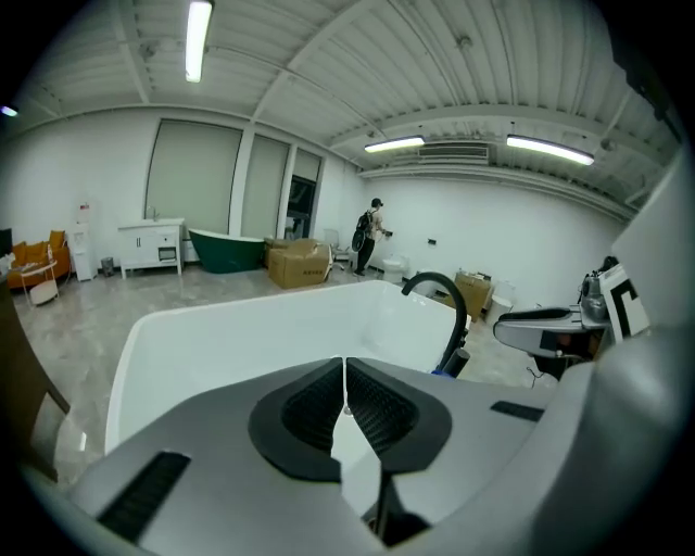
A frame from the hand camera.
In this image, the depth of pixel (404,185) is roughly 3433 millimetres.
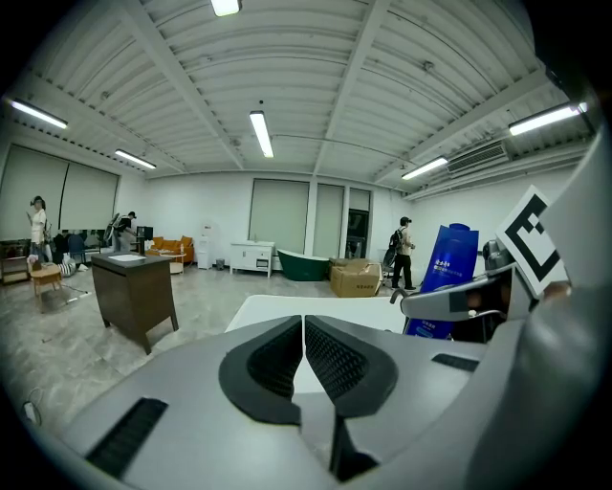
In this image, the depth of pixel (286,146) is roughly 2554 millimetres.
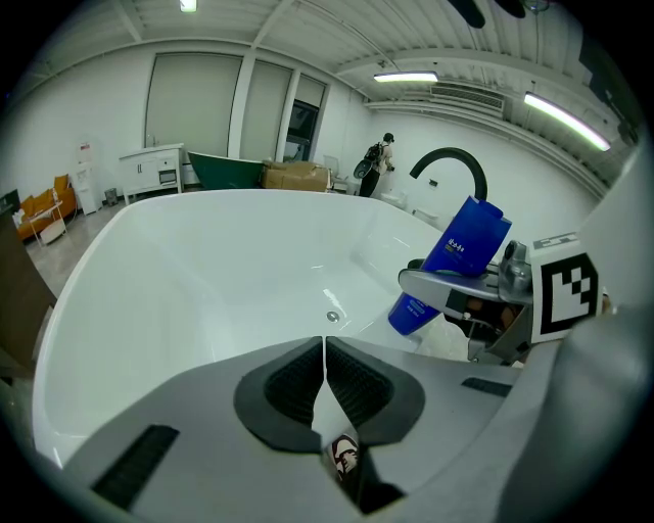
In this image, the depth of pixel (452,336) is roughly 895 millimetres.
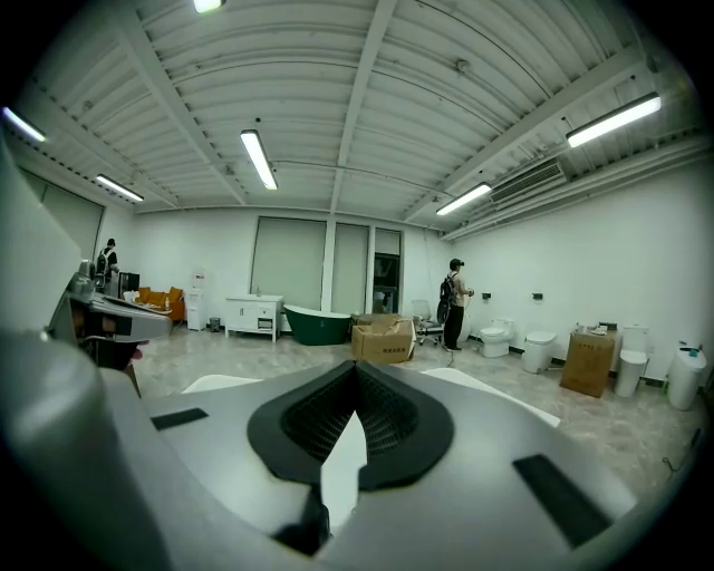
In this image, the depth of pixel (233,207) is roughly 3001 millimetres.
